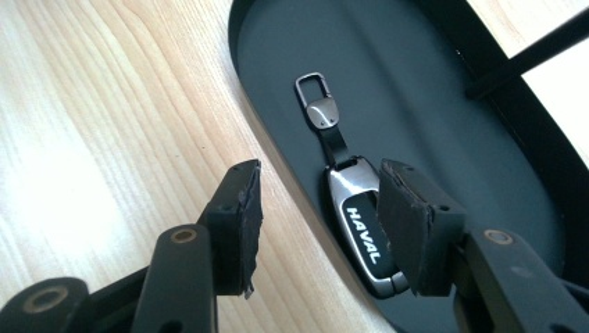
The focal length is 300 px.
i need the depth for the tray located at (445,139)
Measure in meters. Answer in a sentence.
Looking through the camera, the tray located at (445,139) is about 0.212 m away.
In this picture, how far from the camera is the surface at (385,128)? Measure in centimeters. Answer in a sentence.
The camera sees the surface at (385,128) at a depth of 21.1 cm.
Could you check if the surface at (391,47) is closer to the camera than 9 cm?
No.
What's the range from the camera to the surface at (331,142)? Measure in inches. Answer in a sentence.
Along the camera's viewing axis, the surface at (331,142) is 8.1 in out.
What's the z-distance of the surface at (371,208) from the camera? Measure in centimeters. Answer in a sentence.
Relative to the camera, the surface at (371,208) sits at a depth of 19.4 cm.
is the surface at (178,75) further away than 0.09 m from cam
Yes.
